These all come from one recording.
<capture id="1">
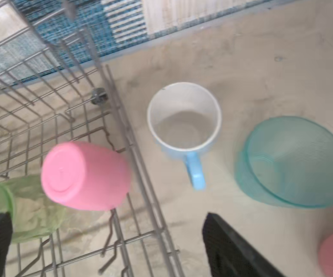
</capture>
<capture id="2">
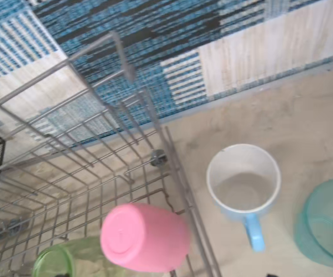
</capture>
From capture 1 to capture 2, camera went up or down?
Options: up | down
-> up
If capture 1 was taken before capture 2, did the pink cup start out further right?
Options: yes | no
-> no
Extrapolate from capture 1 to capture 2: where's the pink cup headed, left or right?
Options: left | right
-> right
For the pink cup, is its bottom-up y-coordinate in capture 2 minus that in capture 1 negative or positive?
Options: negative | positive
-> negative
